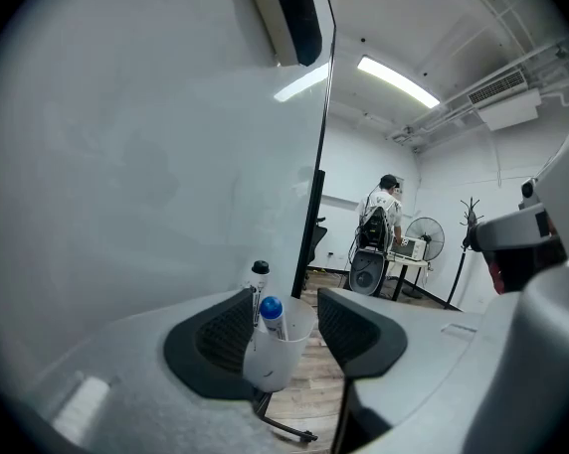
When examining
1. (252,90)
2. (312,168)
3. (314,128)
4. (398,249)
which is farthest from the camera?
(398,249)

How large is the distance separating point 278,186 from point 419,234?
332.3cm

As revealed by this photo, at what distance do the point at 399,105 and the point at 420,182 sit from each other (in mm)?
1793

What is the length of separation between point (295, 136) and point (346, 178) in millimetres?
2845

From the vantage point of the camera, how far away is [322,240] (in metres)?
2.788

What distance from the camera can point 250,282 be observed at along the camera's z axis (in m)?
0.128

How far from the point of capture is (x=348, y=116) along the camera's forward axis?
2344 mm

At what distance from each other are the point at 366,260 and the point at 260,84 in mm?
1611

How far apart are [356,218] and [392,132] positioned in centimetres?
199.4

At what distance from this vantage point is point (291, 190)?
0.209 meters

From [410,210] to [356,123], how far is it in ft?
7.389

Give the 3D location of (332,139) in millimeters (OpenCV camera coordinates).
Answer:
(921, -1675, 2513)

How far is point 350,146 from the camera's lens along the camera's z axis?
8.339 feet

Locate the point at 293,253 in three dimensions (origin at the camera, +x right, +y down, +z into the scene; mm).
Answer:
(18, 51, 281)

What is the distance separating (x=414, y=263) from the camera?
1.446 metres

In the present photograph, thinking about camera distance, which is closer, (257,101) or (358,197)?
(257,101)

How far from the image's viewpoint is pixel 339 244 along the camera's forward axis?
2.817m

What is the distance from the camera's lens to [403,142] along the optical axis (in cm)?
252.3

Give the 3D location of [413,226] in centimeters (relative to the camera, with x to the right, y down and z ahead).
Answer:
(277.7, 1.6, 262.6)

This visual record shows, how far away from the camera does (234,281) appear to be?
13.2 cm

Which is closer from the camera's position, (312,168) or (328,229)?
(312,168)

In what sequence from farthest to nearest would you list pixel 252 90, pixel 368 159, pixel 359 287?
pixel 368 159 > pixel 359 287 > pixel 252 90

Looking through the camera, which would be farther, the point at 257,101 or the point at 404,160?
the point at 404,160
